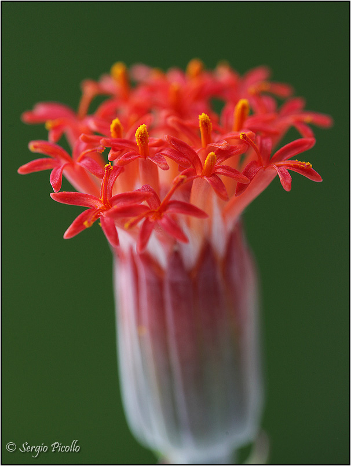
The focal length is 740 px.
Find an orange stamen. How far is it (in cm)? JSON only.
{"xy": [105, 184], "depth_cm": 4.7}
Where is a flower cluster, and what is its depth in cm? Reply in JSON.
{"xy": [171, 151], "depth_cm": 4.8}
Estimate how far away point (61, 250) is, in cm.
8.0
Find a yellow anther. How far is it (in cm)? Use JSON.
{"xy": [121, 77], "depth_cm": 6.0}
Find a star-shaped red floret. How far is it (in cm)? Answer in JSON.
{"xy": [158, 215], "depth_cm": 4.7}
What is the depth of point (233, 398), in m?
0.054
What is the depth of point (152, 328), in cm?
5.3
